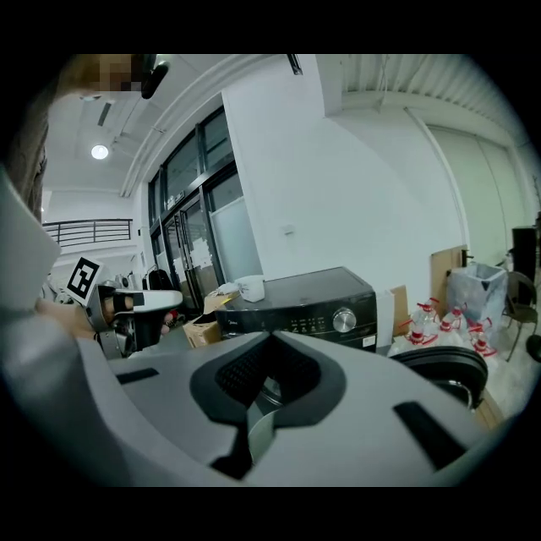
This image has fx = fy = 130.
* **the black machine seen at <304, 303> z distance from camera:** 35 cm.
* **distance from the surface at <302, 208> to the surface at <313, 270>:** 60 cm.
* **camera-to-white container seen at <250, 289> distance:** 48 cm.
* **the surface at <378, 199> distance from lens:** 83 cm.
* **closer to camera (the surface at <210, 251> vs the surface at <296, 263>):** The surface at <296, 263>.
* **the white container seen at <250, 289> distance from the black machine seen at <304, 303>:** 22 cm.
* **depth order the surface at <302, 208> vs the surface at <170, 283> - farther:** The surface at <170, 283>.
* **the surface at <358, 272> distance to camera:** 101 cm.
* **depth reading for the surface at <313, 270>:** 117 cm.
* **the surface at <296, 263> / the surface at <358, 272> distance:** 58 cm.
